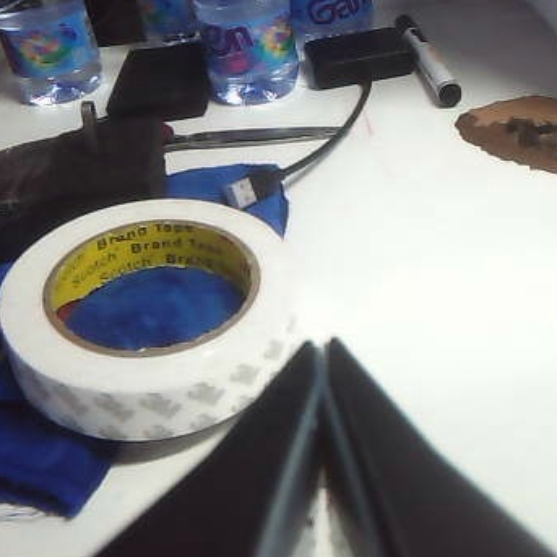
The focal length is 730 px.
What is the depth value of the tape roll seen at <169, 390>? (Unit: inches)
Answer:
Looks like 10.4 inches.
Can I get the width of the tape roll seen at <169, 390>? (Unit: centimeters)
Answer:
I'd put it at 10.9 centimeters.
